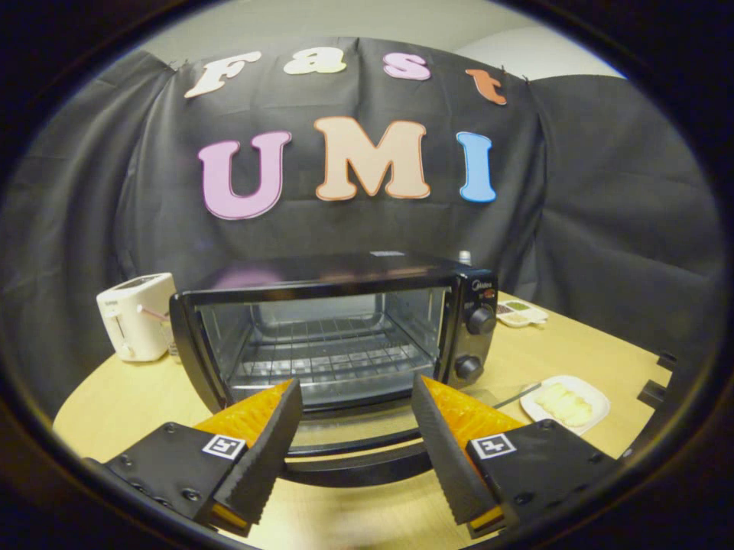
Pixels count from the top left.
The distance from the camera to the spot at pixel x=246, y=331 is 325 millimetres.
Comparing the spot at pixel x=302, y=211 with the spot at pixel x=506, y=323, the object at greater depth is the spot at pixel x=302, y=211.
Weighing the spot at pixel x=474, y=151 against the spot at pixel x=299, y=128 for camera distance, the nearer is the spot at pixel x=299, y=128.
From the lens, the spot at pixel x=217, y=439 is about 58 millimetres away.
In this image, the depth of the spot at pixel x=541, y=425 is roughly 61 millimetres.
